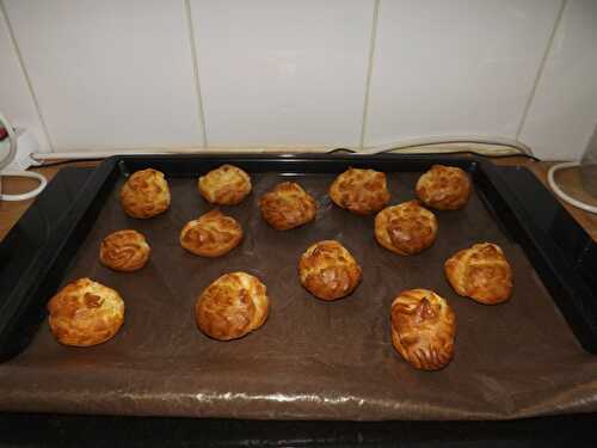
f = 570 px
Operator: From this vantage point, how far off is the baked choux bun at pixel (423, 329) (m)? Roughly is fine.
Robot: 0.42 metres
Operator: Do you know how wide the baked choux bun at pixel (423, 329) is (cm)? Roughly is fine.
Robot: 5 centimetres
